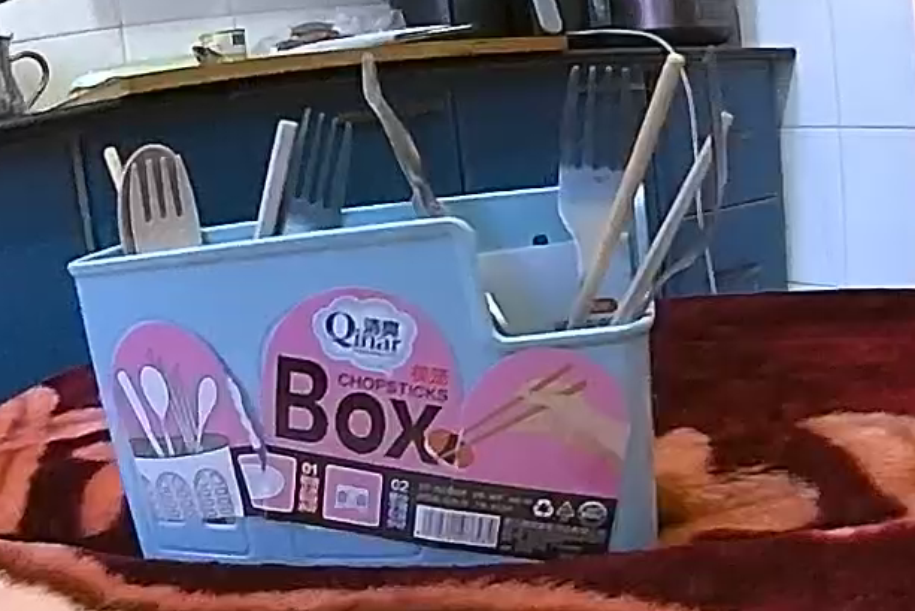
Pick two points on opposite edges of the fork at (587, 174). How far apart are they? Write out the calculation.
Physical size ≈ 5.8 cm
Endpoints: (574, 239), (611, 66)
Size in pixels = √((611 - 574)² + (239 - 66)²) = 177 px
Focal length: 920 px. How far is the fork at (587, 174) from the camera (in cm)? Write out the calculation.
Distance = focal length · physical size / size in pixels = 920 · 5.8 / 177 = 30.1 cm
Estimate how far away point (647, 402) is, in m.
0.273
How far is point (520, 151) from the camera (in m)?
1.154
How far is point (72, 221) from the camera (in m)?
0.780
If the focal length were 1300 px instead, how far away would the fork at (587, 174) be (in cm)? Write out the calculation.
Distance = focal length · physical size / size in pixels = 1300 · 5.8 / 177 = 42.6 cm
